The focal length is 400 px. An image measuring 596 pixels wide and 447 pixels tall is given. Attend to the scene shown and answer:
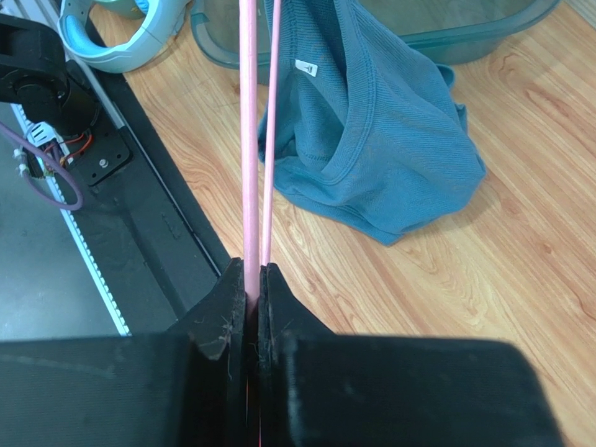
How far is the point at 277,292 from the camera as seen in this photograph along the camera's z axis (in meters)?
0.109

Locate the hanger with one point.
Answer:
(248,140)

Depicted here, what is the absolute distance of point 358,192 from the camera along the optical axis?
1.207ft

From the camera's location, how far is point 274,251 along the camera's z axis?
434 mm

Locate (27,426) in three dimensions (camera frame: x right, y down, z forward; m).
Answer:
(-0.021, 0.015, 0.028)

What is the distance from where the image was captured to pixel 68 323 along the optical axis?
44.6cm

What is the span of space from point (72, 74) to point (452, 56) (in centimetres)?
48.2

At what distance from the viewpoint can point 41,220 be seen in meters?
0.489

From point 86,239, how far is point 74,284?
5.6 centimetres

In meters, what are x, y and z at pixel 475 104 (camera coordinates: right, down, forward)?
(0.187, -0.126, 0.443)

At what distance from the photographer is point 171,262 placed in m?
0.447

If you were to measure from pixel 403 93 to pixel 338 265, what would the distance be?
184 millimetres

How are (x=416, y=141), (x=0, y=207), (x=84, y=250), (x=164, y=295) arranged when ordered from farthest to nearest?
1. (x=0, y=207)
2. (x=84, y=250)
3. (x=164, y=295)
4. (x=416, y=141)

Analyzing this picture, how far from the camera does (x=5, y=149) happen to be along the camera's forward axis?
53.1 cm

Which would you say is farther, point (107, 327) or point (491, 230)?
point (107, 327)

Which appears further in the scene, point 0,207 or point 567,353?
point 0,207

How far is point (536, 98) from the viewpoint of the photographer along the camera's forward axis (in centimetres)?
43.5

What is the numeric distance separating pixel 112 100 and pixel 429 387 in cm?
59.4
